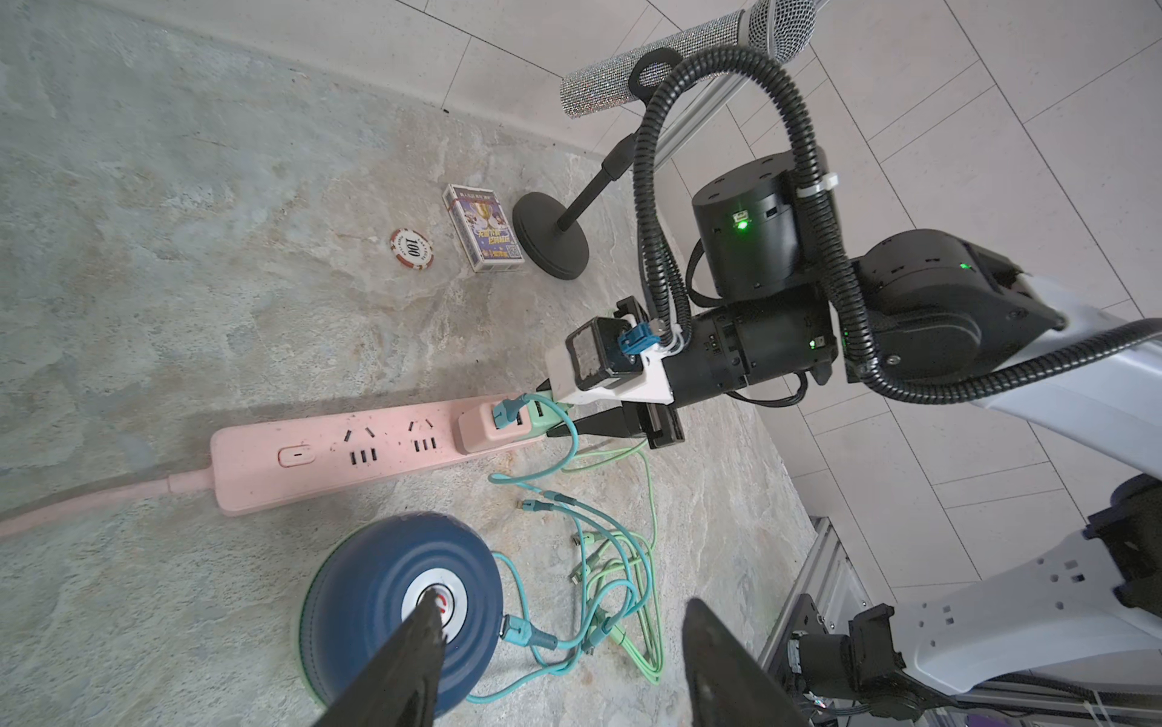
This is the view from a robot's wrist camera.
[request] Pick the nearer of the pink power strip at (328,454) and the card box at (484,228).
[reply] pink power strip
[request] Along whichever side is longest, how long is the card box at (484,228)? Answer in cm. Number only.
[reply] 9.3
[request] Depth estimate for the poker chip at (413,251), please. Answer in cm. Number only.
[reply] 37.4
